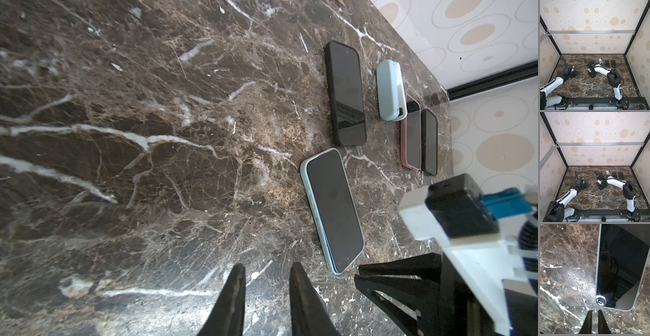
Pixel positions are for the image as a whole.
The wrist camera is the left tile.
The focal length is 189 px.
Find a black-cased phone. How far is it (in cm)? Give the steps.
Pixel: (346, 93)
Opposite edges: (340, 42), (351, 145)
Size in the image = √((351 - 340)² + (145 - 42)²) = 104 px
Actual size ≈ 15.2 cm
Depth = focal length · actual size / size in the image = 189 · 15.2 / 104 = 27.6 cm
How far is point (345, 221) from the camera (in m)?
0.268
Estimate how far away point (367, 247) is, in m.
0.306
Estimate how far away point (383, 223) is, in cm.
33.8
